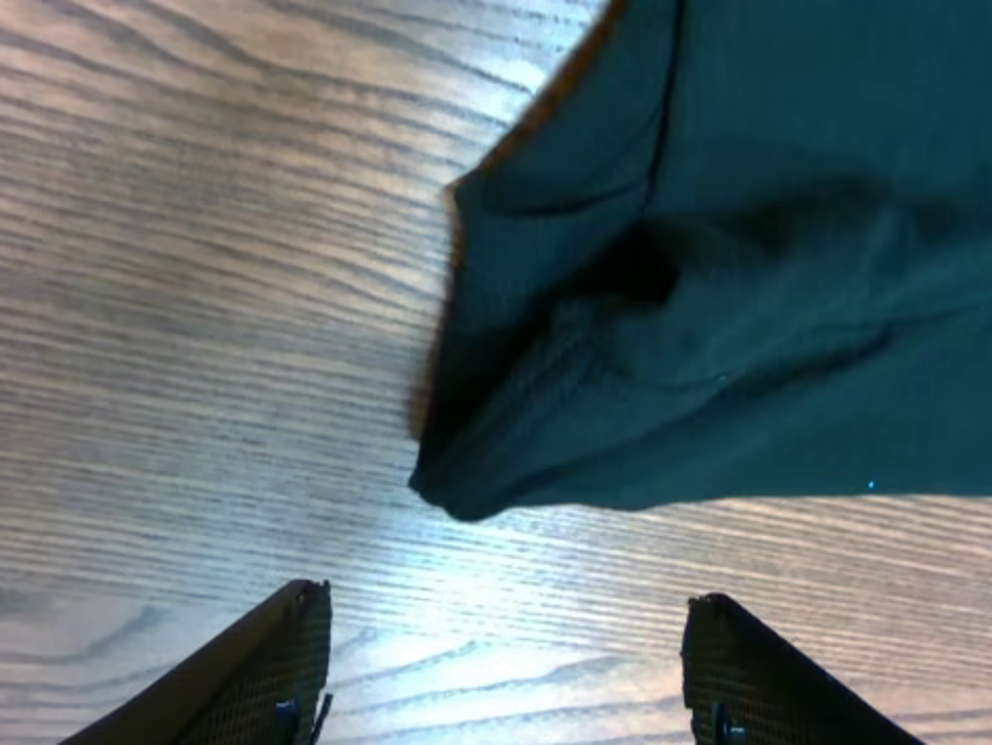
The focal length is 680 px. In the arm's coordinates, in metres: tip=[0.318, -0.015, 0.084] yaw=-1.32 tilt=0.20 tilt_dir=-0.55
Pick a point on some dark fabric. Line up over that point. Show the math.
Dark fabric: at (819, 273)
Where the gripper would land: (464, 411)
Offset right in the picture: about 0.086 m
Offset up in the picture: about 0.035 m
Picture right, in the arm's axes = (cos(yaw), sin(yaw)) = (cos(-1.32), sin(-1.32)) = (0.248, -0.969)
Picture up, in the arm's axes = (-sin(yaw), cos(yaw)) = (0.969, 0.248)
Move = offset right * picture right + offset up * picture up = 0.086 * (0.248, -0.969) + 0.035 * (0.969, 0.248) = (0.055, -0.075) m
Goal = tip + move = (0.318, -0.015) + (0.055, -0.075) = (0.373, -0.090) m
Distance to move = sqrt(0.055^2 + (-0.075)^2) = 0.093 m
Lined up already (within 0.02 m)? 0.093 >= 0.02, so no
